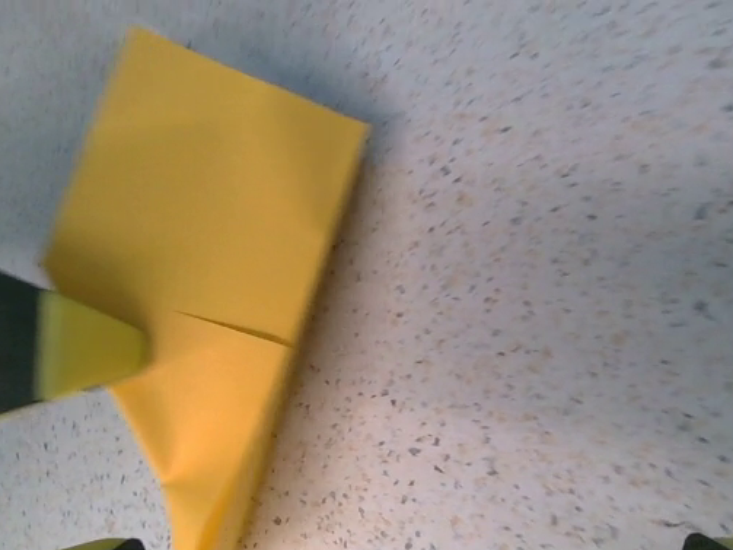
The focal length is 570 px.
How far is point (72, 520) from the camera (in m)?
0.305
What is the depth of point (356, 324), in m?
0.241
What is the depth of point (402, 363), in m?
0.227
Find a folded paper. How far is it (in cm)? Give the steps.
Location: (216, 234)
Edge pixels: (47, 275), (296, 353)
Size in pixels = sqrt((296 - 47)^2 + (353 - 275)^2) = 261 px
Actual size ≈ 9.8 cm
Distance from the camera = focal length * actual size / size in pixels = 570 * 9.8 / 261 = 21.4 cm
